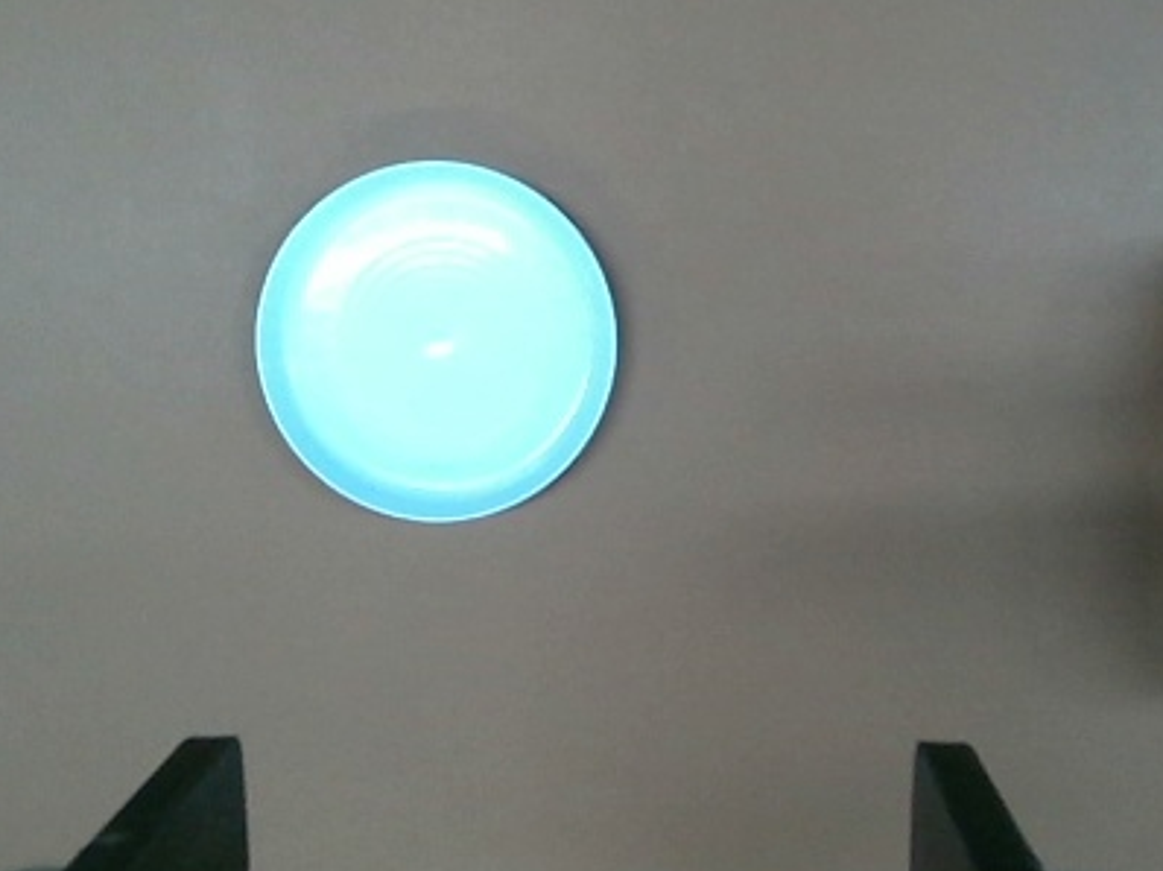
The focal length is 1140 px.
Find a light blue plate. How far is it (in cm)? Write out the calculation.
Location: (436, 314)
Endpoints: (436, 162), (436, 521)
Size in the image = 521 - 162 = 359 px
Real size ≈ 18.7 cm
Distance from the camera = focal length × real size / size in the image = 1140 × 18.7 / 359 = 59.4 cm
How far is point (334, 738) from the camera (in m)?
0.617
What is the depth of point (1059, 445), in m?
0.608
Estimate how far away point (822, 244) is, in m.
0.599
